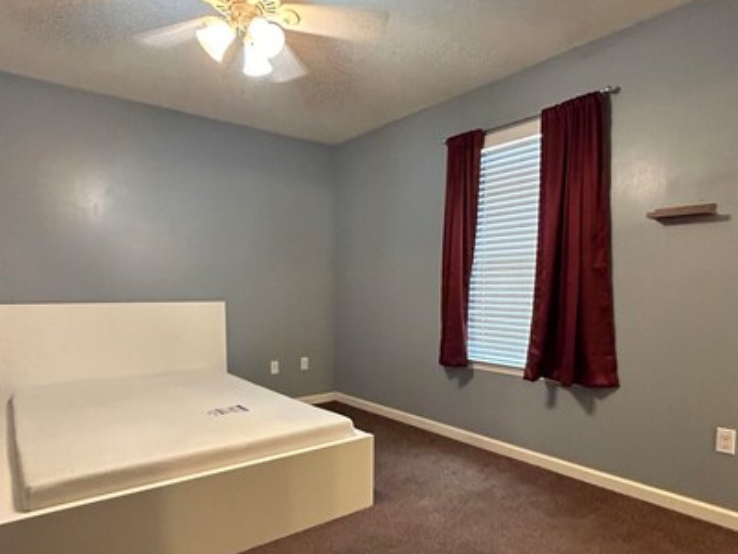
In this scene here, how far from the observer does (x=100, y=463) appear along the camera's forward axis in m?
1.71

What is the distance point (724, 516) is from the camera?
2127 mm

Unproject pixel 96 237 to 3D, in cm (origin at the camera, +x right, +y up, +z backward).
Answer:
(-183, 24, -342)

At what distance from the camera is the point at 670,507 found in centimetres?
230

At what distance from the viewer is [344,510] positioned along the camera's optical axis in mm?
2211

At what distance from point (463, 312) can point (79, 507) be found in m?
2.43

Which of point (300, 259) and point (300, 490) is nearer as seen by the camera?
point (300, 490)

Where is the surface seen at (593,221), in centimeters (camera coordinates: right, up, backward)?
(118, 28, -264)

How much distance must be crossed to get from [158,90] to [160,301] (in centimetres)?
141

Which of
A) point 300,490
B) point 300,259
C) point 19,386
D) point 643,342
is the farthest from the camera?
point 300,259

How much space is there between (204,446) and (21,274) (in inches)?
82.1

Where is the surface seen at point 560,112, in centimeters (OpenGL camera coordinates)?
(104, 87, -280)

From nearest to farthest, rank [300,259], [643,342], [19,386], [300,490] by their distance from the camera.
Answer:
[300,490] → [643,342] → [19,386] → [300,259]

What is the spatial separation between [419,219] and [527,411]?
159cm

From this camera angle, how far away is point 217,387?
9.74 feet

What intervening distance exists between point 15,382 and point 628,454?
358cm

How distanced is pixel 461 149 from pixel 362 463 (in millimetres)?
2120

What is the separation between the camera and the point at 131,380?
3212mm

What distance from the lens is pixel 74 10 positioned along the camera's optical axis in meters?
2.48

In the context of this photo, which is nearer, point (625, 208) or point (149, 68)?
point (625, 208)

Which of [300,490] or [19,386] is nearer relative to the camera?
[300,490]

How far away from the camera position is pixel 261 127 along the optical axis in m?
4.15

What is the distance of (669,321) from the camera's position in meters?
2.38
